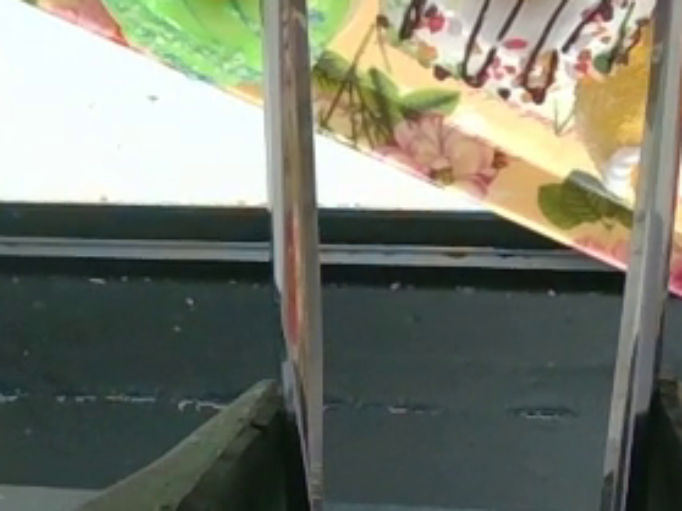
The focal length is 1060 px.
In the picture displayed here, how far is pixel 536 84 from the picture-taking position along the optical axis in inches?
9.74

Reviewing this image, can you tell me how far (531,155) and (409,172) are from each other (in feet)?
0.122

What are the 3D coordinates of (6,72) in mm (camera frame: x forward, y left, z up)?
(323, 96, 53)

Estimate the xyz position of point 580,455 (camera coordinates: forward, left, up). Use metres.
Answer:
(0.406, -0.095, -0.079)

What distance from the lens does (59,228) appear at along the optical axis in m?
0.376

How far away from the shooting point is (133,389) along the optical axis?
424 mm

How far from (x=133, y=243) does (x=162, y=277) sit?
15 mm

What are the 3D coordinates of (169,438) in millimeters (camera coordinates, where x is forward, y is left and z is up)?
(442, 68, -75)

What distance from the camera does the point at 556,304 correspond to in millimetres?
352

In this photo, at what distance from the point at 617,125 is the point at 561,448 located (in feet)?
0.597

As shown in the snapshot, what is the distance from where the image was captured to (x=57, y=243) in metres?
0.384

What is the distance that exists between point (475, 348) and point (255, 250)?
85mm

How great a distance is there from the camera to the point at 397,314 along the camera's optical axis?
371 millimetres

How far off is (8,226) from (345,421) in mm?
142

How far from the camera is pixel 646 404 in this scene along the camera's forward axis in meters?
0.132

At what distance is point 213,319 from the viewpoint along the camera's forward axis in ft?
1.277

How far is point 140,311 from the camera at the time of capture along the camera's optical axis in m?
0.393

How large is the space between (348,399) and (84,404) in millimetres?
108
